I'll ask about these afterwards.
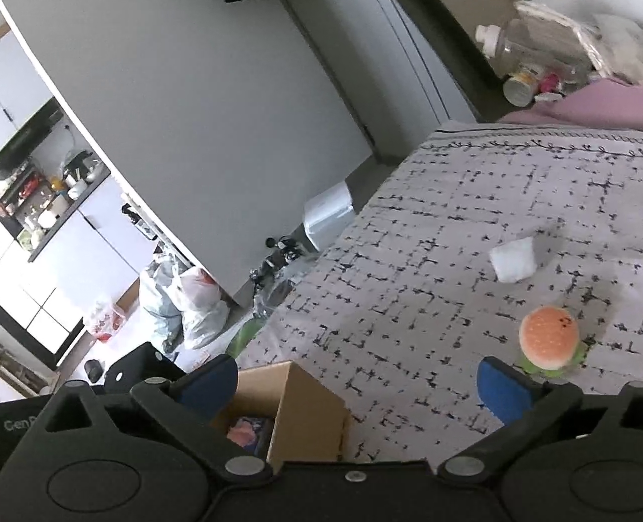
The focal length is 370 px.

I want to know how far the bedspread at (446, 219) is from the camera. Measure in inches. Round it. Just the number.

17

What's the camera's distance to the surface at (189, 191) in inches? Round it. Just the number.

50

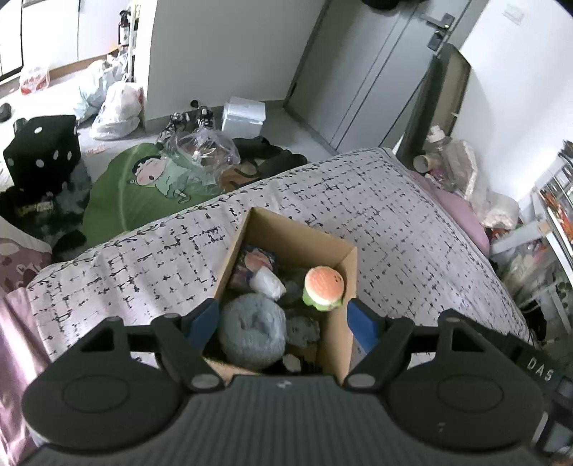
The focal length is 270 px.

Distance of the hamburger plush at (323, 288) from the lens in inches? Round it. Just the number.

13

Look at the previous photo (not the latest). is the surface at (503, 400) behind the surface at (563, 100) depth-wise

No.

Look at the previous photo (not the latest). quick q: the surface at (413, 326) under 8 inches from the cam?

No.

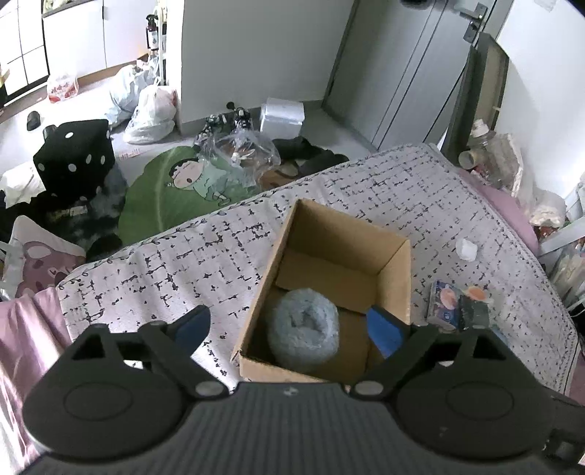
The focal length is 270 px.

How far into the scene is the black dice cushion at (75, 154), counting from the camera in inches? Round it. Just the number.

28

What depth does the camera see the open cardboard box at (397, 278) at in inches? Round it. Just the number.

12

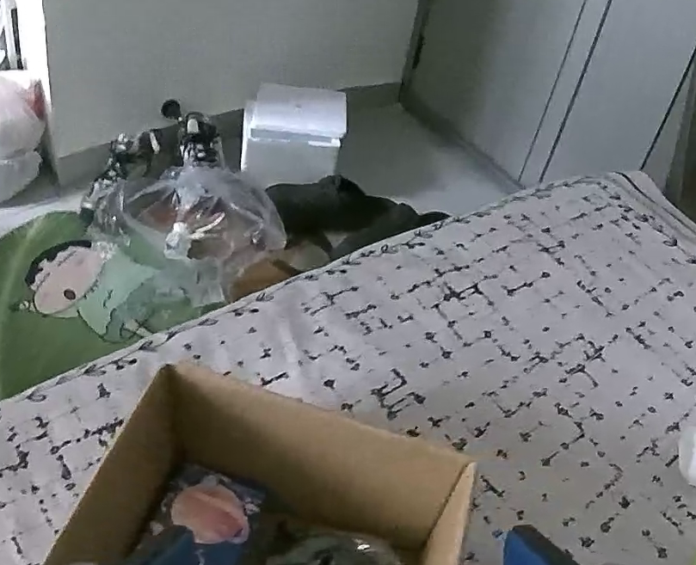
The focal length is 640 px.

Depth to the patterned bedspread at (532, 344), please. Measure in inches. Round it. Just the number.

18

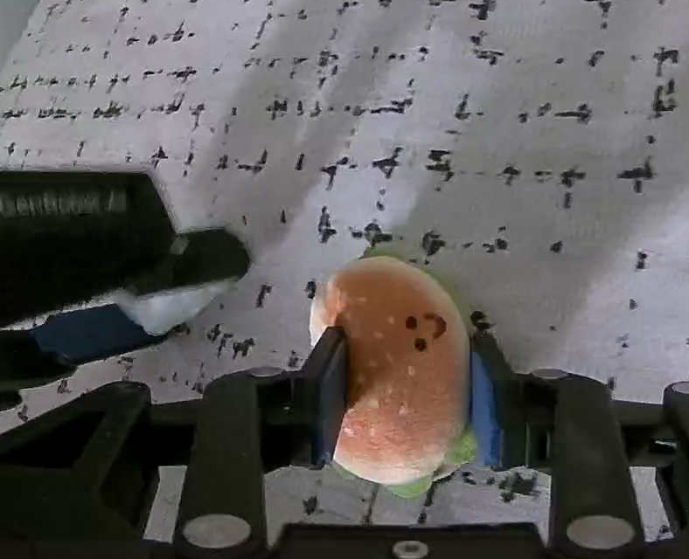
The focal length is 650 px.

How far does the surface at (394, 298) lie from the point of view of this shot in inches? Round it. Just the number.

5

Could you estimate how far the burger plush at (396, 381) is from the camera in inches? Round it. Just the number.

5

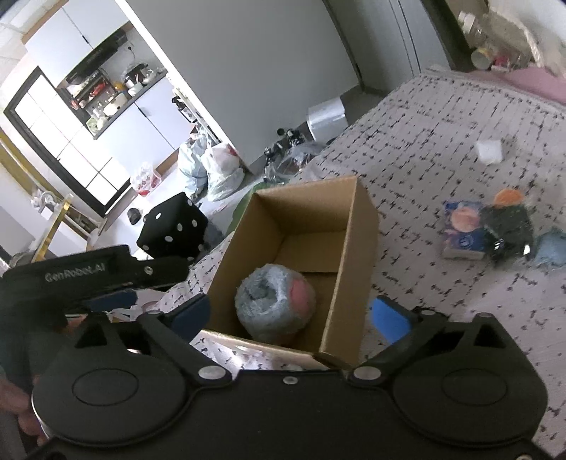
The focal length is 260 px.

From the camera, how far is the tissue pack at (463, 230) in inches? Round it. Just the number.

10

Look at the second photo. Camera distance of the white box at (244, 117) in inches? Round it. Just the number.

46

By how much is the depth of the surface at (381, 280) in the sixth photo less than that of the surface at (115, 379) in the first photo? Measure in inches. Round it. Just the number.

34

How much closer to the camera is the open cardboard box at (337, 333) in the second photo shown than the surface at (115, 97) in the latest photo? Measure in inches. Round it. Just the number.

58

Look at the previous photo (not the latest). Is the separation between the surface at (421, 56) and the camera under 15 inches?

Yes.

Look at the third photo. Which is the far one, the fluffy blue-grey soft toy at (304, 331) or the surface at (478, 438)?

fluffy blue-grey soft toy at (304, 331)

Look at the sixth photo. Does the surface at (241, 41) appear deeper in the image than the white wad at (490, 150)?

Yes.

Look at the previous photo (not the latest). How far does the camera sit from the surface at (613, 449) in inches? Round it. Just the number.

3

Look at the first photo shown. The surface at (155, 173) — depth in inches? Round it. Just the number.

47

